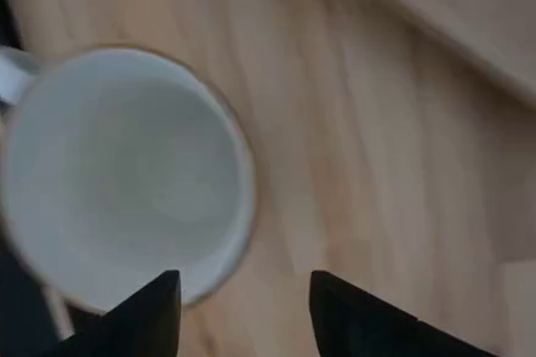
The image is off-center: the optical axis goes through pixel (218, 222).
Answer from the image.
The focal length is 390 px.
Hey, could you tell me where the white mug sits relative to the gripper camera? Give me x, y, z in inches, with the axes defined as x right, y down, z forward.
(-2.2, -1.1, 9.5)
